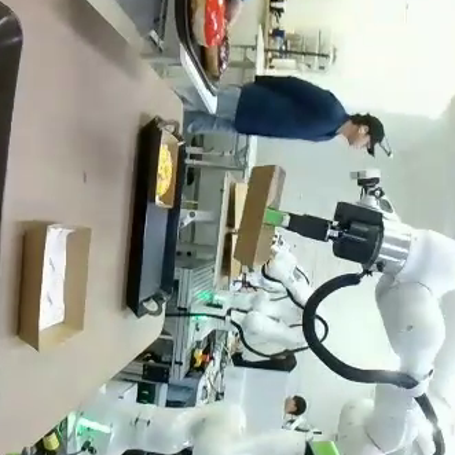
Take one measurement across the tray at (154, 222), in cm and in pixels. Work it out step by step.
Physical size ≈ 39.7 cm
Edges: (148, 313), (164, 123)
Size in the image = √((164 − 148)² + (313 − 123)²) = 191 px
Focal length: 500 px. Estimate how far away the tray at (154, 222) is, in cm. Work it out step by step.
Depth = focal length × physical size ÷ size in the image = 500 × 39.7 ÷ 191 = 103.9 cm
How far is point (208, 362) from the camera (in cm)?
316.4
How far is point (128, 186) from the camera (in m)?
0.885
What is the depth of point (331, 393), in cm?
392.1
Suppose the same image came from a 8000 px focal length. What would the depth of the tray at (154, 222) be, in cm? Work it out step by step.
Depth = focal length × physical size ÷ size in the image = 8000 × 39.7 ÷ 191 = 1662.8 cm
